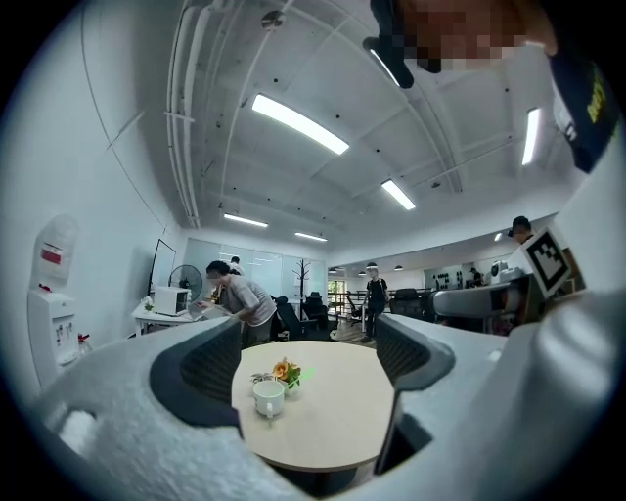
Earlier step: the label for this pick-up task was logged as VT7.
Input: Please determine whether the person at pixel (241,296) is closer to the camera than the surface at (437,245). Return a boolean.
Output: true
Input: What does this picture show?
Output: A fisheye view of a bright office with several people in it, looking past a gripper's jaws at a round table that holds a white cup and an orange flower.
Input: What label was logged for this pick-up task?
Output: The logged label was VT7.
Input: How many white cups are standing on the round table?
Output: There is one white cup on the round table.
